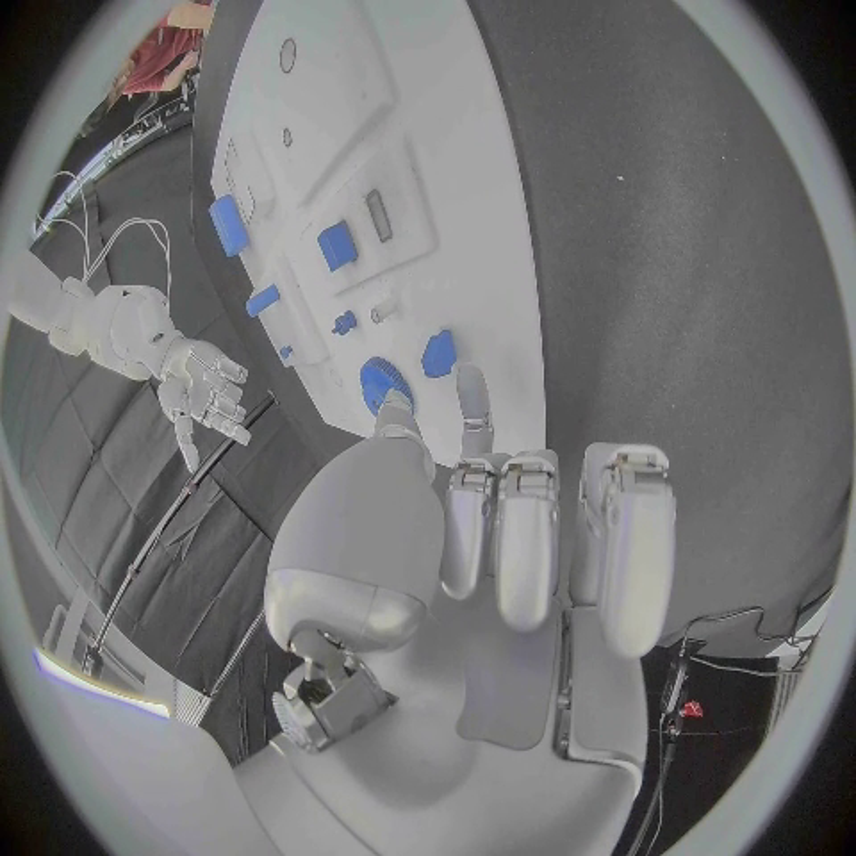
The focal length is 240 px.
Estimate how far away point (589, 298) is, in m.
0.093
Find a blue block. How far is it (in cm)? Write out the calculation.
Position in the image: (337, 245)
Edges: (330, 227), (344, 262)
Size in pixels = √((344 - 330)² + (262 - 227)²) = 38 px
Real size ≈ 2.0 cm
Distance = focal length · real size / size in pixels = 240 · 2.0 / 38 = 12.6 cm
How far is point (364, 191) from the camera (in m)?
0.109
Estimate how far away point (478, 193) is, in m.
0.090
